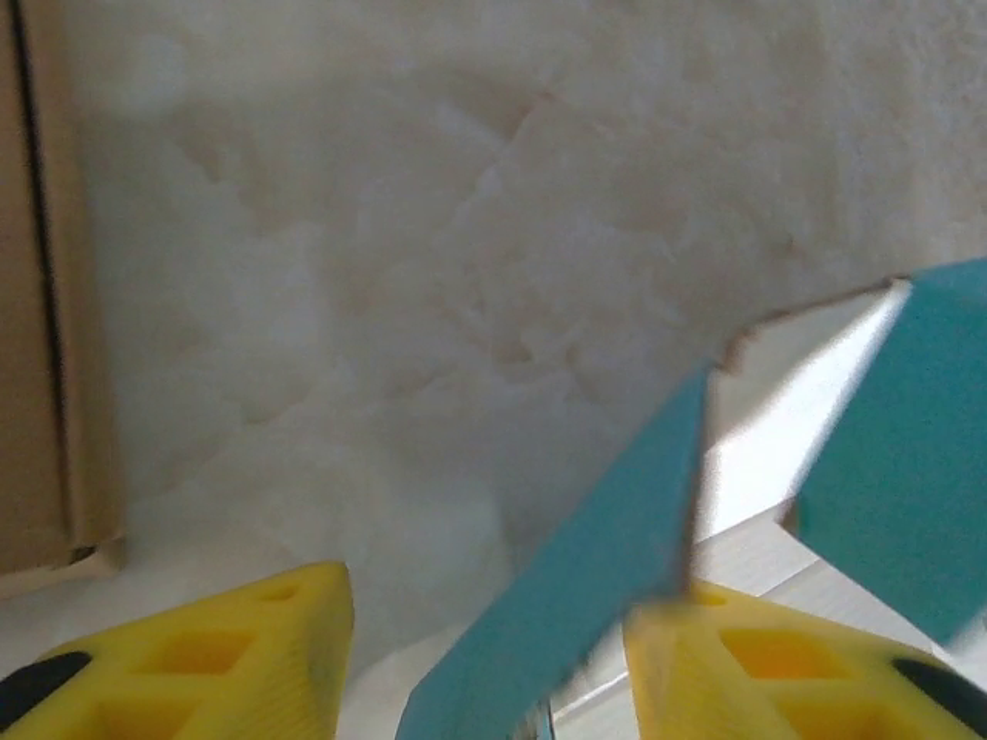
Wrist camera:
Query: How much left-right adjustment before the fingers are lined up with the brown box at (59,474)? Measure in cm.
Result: 6.3 centimeters to the left, approximately.
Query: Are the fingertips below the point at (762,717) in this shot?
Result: No.
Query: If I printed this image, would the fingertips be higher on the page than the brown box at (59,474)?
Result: No.
